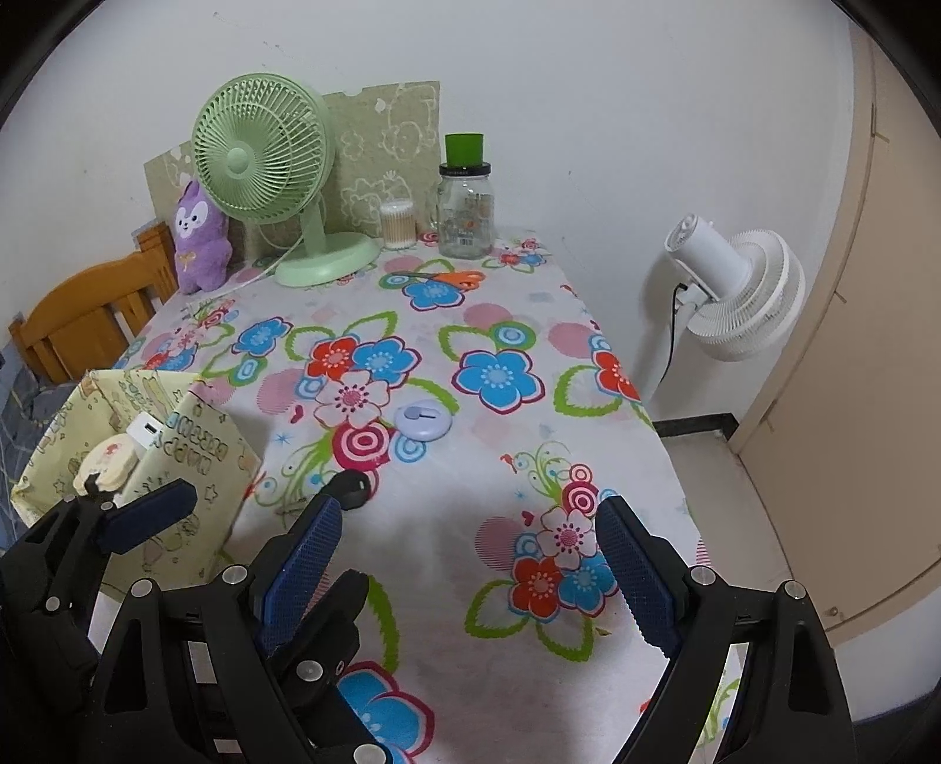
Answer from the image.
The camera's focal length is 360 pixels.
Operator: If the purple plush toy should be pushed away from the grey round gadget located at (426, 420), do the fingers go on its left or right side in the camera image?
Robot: right
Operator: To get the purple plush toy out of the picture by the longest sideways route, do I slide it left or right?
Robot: right
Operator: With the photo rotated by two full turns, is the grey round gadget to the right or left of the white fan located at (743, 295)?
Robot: left
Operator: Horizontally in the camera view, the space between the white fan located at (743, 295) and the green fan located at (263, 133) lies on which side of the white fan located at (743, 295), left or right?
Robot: left
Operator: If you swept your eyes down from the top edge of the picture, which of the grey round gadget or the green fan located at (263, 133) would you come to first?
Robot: the green fan
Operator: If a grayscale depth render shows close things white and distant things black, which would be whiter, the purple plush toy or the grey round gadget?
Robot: the grey round gadget
